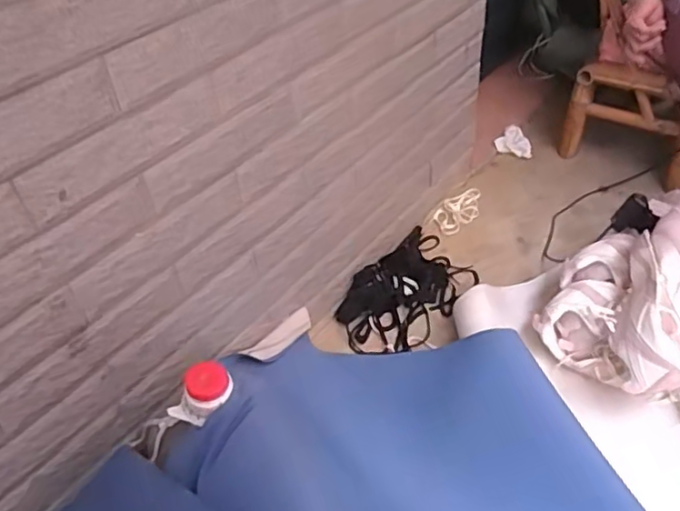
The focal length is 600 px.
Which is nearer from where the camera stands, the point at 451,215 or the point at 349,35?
the point at 349,35

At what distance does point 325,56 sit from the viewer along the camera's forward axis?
0.830 meters

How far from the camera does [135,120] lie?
619 mm

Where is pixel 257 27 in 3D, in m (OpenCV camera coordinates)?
(-0.096, -0.267, 0.711)

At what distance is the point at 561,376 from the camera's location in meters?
0.979

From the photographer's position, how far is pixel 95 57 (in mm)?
561

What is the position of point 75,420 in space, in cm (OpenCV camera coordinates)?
(-30.2, 18.8, 69.5)

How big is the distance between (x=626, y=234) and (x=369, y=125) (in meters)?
0.478

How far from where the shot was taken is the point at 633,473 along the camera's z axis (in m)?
0.896

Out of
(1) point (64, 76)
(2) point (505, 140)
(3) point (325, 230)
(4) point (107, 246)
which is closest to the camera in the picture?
(1) point (64, 76)

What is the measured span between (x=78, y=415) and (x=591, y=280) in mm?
784

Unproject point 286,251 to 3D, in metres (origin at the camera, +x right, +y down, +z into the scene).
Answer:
(-0.080, -0.006, 0.916)

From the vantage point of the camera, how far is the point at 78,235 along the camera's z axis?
61.3cm

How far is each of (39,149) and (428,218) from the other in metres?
0.875

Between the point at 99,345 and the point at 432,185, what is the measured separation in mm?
776

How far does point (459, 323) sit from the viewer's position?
39.16 inches

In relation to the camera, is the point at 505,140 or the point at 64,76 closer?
the point at 64,76

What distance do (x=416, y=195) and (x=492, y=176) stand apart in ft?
0.972

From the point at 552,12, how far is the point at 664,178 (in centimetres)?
56.2

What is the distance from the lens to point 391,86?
99.2 centimetres

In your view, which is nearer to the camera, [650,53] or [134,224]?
[134,224]

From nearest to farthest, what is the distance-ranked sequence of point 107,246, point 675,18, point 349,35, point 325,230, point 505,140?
point 107,246
point 349,35
point 325,230
point 675,18
point 505,140

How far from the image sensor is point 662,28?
3.771 feet
